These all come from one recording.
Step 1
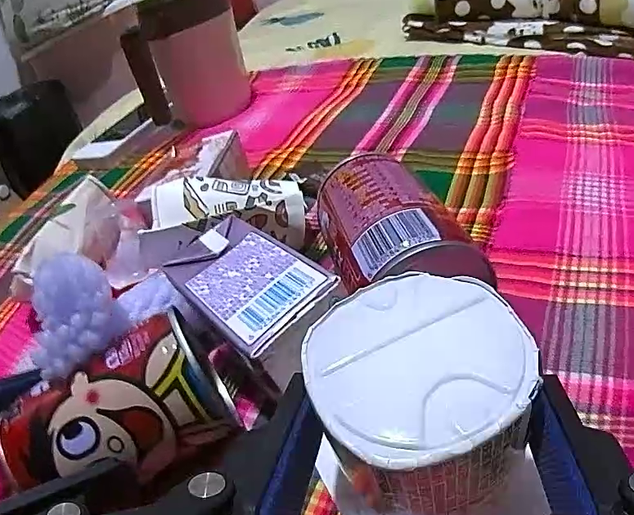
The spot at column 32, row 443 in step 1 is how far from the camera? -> roughly 14.3 cm
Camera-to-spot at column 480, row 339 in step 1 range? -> roughly 9.4 cm
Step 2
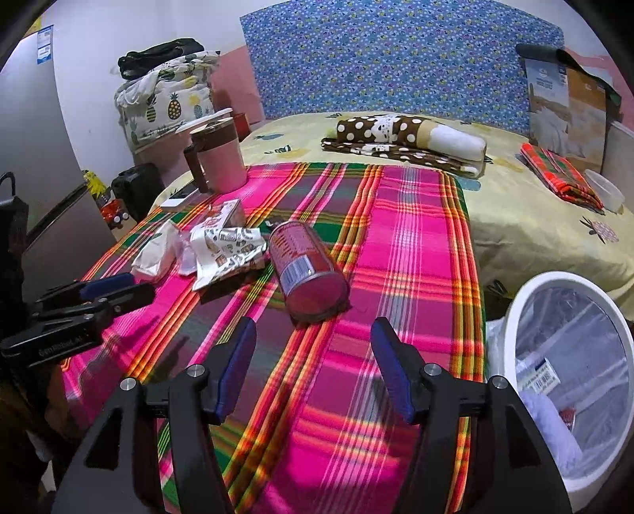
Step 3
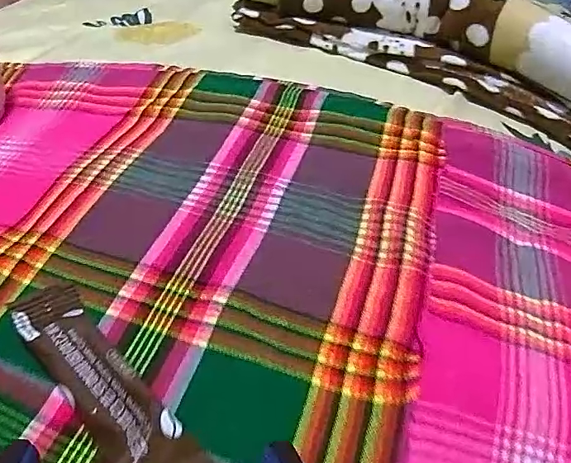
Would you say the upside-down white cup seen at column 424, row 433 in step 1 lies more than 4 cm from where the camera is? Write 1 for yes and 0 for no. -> 1
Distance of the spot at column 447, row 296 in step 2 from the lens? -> roughly 19.1 cm
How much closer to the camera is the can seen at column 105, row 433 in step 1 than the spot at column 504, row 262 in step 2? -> 24.9 cm
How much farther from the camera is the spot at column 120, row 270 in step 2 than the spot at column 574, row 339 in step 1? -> 13.6 cm
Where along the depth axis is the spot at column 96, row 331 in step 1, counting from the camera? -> roughly 16.2 cm
